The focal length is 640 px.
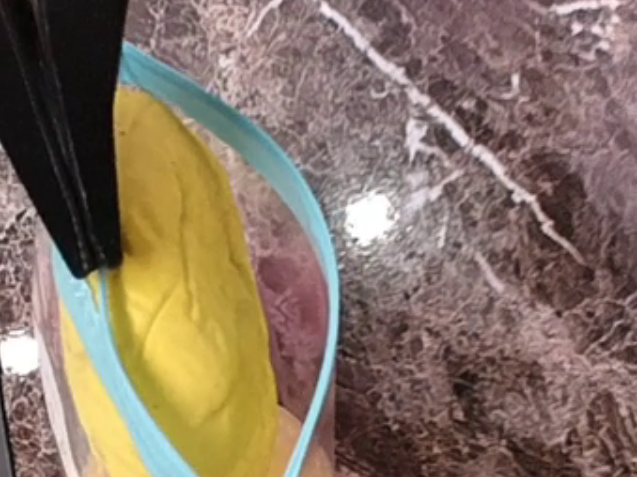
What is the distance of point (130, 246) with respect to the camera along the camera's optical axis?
13.1 cm

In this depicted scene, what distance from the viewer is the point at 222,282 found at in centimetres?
14.1

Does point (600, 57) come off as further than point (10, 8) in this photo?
Yes

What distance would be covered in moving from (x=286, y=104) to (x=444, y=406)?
148 mm

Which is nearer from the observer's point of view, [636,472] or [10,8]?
[10,8]

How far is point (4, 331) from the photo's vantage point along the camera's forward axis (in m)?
0.26

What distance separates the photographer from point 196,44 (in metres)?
0.31

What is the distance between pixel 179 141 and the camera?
15.5 centimetres

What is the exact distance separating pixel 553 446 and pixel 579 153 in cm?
12.1

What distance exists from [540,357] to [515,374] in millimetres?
11

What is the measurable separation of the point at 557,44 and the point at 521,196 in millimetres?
85

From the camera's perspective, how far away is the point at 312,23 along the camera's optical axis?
305mm

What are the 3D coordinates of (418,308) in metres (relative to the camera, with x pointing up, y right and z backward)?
(-0.026, 0.038, -0.241)

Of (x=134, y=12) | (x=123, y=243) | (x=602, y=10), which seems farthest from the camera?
(x=134, y=12)

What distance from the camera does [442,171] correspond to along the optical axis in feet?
0.86

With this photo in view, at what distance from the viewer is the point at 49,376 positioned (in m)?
0.25

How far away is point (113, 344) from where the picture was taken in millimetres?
122

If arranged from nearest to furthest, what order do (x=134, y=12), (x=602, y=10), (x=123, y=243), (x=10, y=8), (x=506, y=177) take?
(x=10, y=8), (x=123, y=243), (x=506, y=177), (x=602, y=10), (x=134, y=12)

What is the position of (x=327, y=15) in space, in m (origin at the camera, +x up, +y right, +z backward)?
(0.110, 0.007, -0.307)

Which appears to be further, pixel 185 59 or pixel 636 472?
pixel 185 59

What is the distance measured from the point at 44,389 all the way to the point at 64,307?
0.13 meters

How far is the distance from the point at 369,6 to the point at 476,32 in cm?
5.5

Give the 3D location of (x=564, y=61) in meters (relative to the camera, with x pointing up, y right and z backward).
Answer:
(0.082, 0.116, -0.280)
